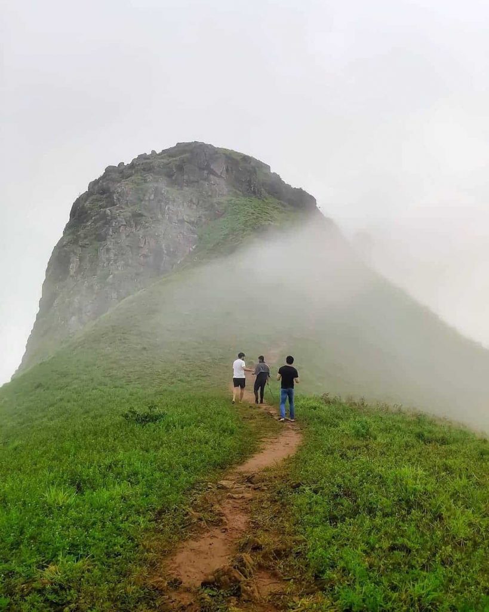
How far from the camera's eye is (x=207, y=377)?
29000mm

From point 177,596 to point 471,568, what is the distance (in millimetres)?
4716

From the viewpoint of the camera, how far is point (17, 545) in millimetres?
7086

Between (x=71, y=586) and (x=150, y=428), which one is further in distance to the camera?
(x=150, y=428)

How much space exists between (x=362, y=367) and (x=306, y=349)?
6.26 metres

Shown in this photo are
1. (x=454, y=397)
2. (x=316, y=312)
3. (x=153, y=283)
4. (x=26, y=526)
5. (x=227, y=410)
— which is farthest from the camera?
(x=153, y=283)

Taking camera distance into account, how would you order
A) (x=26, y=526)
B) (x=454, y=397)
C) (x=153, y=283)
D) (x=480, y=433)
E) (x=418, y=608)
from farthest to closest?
1. (x=153, y=283)
2. (x=454, y=397)
3. (x=480, y=433)
4. (x=26, y=526)
5. (x=418, y=608)

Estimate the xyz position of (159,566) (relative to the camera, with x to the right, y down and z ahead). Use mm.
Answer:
(-1527, 4695, 7027)

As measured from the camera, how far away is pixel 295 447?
13375 millimetres

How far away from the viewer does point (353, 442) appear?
12.5 meters

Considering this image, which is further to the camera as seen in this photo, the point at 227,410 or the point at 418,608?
the point at 227,410

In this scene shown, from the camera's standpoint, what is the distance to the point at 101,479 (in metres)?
9.62

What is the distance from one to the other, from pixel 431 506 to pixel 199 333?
34.6 metres

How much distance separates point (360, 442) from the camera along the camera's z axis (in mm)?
12523

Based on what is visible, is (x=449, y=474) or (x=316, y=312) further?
(x=316, y=312)

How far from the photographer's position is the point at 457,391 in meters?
42.0

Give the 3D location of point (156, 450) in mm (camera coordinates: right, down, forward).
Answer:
(-2728, 4482, 12125)

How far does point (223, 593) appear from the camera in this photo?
6.27 m

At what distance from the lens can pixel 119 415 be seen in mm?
17266

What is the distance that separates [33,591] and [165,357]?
90.9 feet

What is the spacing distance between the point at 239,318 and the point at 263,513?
127 feet

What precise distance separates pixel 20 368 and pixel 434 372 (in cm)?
6544

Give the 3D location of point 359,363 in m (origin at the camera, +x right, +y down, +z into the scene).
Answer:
(12.51, 6.19, 42.34)
